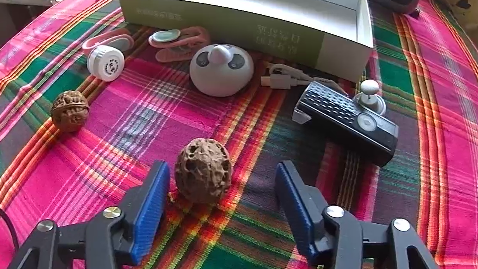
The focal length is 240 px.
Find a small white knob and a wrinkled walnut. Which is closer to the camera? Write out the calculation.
Small white knob: at (370, 93), depth ≈ 12.6 cm
Wrinkled walnut: at (203, 175), depth ≈ 10.2 cm
Compare the depths: 10.2 < 12.6
Answer: wrinkled walnut
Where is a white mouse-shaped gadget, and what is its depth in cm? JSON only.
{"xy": [222, 74], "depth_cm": 15.9}
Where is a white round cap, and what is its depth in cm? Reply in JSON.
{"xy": [106, 62], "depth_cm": 16.8}
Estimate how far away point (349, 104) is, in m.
0.128
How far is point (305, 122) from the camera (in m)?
0.135
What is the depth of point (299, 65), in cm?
18.3
